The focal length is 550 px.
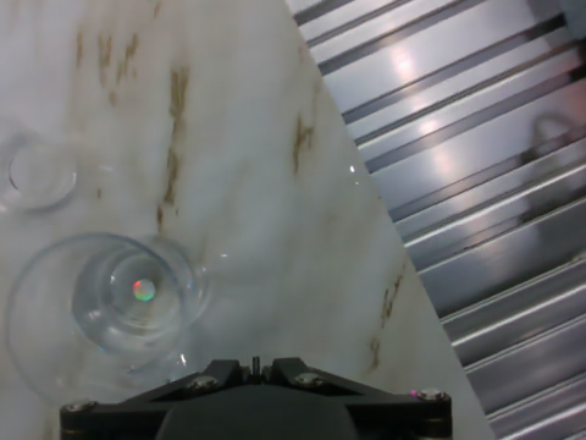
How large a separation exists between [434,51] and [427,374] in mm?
236

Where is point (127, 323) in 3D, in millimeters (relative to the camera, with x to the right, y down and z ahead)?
(-121, 75, 399)

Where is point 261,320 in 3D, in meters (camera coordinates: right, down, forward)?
(-0.023, 0.074, 0.406)

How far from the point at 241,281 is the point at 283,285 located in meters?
0.032

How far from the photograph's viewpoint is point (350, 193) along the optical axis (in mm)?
406

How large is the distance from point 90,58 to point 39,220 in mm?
124

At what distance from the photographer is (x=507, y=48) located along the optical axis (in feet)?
1.345

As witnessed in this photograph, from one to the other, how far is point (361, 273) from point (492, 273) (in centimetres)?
9.6

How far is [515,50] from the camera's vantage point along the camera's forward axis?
409 mm

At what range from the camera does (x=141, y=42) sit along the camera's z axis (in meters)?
0.395

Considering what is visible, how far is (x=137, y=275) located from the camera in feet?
1.312

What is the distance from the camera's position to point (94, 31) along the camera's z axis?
0.393m

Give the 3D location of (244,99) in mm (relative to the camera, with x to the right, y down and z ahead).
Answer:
(-35, -88, 400)

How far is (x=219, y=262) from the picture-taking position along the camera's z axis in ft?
1.321

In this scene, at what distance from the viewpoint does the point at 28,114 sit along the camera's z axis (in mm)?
392

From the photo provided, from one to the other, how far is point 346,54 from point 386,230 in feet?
0.432

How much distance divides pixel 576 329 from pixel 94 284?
1.166ft

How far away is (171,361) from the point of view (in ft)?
1.317
